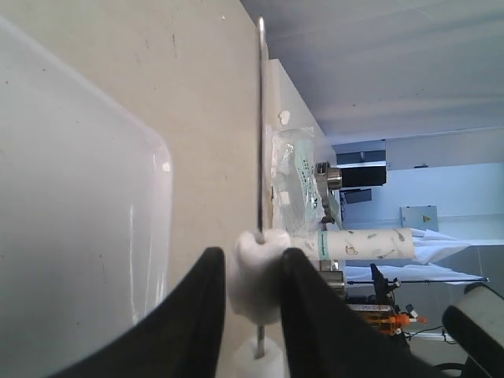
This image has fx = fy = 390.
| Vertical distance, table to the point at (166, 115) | 0.000 m |
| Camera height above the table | 0.178 m |
